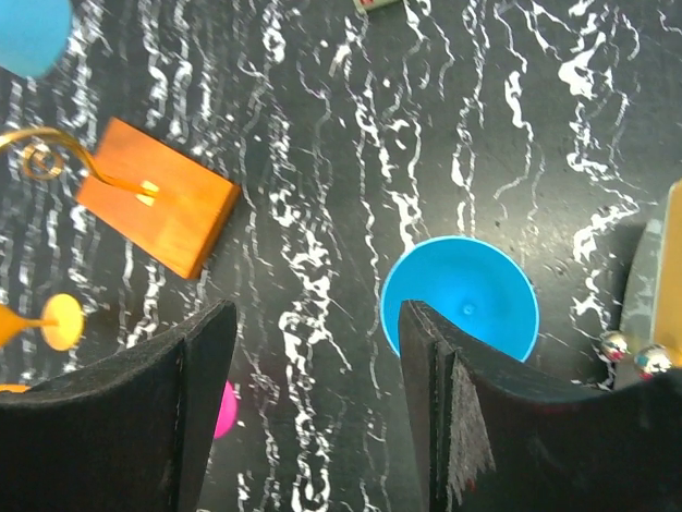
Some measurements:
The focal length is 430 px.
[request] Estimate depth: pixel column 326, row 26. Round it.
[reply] about 47 centimeters
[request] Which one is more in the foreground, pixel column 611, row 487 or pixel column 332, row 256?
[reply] pixel column 611, row 487
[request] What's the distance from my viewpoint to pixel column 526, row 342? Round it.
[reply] about 22 centimeters
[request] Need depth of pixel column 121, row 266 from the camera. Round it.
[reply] about 54 centimeters
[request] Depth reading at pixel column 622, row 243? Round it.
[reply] about 35 centimeters
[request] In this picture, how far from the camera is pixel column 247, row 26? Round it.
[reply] about 50 centimeters
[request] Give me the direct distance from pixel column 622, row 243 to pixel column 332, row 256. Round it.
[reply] about 26 centimeters
